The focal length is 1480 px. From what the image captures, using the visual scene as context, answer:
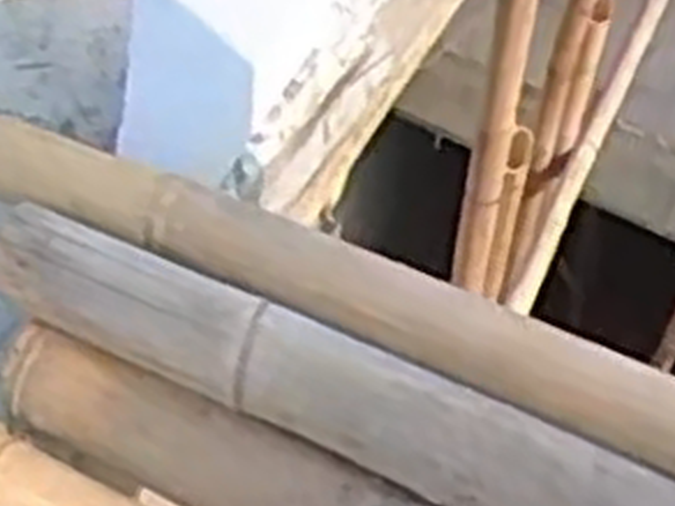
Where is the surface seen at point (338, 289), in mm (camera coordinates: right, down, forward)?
(1, 25, 1010)

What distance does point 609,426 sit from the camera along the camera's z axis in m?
0.958

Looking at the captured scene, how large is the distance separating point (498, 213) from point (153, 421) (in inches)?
56.96

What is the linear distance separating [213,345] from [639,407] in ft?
0.939

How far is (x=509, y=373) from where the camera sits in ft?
3.213

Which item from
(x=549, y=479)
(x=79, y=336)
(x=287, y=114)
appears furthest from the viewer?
(x=287, y=114)

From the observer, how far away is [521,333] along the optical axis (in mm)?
982

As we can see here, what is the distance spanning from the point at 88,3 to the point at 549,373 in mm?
679

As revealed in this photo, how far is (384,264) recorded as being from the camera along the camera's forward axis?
1022mm

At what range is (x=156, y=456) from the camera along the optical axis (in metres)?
1.033

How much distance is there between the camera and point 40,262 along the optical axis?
1052mm

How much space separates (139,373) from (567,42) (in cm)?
182.5

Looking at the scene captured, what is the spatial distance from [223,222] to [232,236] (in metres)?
0.012

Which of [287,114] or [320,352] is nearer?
[320,352]

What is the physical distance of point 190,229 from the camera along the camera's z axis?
3.430 feet

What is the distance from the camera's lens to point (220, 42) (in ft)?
3.954

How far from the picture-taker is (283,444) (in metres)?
1.010

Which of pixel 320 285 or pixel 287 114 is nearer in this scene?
pixel 320 285

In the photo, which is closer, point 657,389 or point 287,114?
point 657,389

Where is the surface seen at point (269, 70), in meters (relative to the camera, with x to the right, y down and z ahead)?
(-0.058, -0.154, 1.243)

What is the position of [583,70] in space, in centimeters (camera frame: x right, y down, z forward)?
(45.9, -34.0, 272.6)

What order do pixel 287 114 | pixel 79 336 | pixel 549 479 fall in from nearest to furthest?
pixel 549 479
pixel 79 336
pixel 287 114
